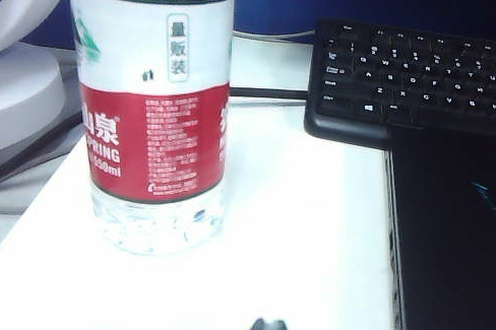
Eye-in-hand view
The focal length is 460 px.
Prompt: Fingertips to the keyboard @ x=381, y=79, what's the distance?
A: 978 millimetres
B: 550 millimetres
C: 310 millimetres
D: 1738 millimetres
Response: C

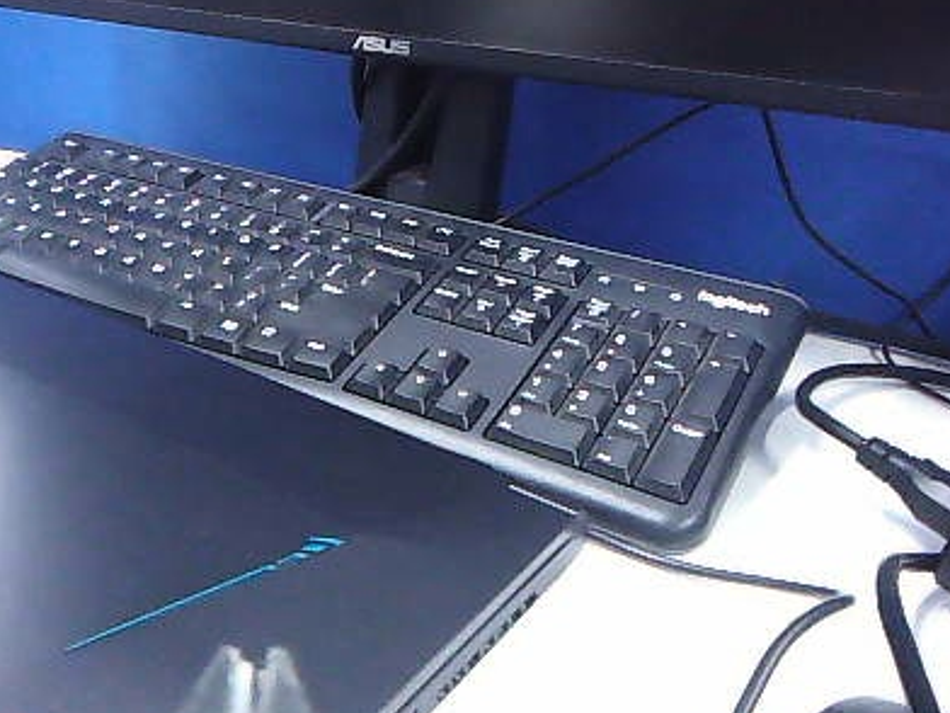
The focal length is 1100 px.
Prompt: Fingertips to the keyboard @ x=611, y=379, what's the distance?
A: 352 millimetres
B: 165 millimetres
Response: A

